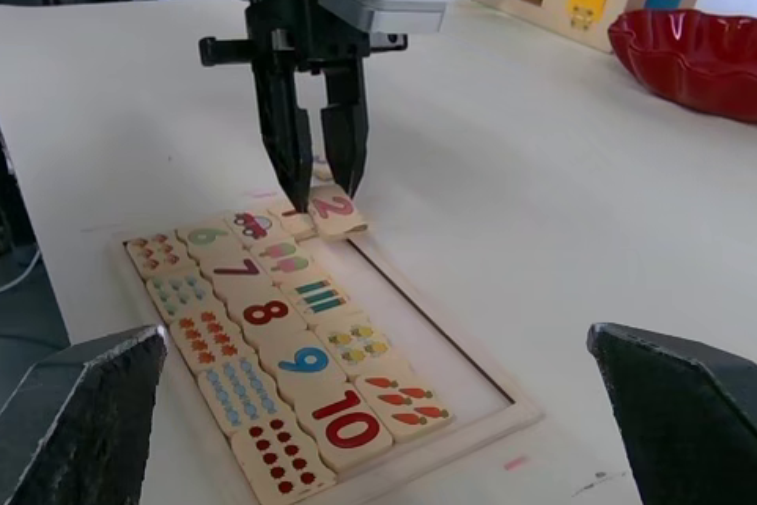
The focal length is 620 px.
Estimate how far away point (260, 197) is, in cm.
37.7
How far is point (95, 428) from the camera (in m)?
0.07
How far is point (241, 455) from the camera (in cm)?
22.5
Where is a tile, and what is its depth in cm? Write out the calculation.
Position in the image: (276, 452)
Edges: (247, 478), (315, 444)
Size in pixels = √((315 - 247)² + (478 - 444)²) = 76 px
Real size ≈ 2.8 cm
Distance from the camera = focal length × real size / size in pixels = 620 × 2.8 / 76 = 22.8 cm
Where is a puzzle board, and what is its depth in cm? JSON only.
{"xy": [405, 397], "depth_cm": 24.9}
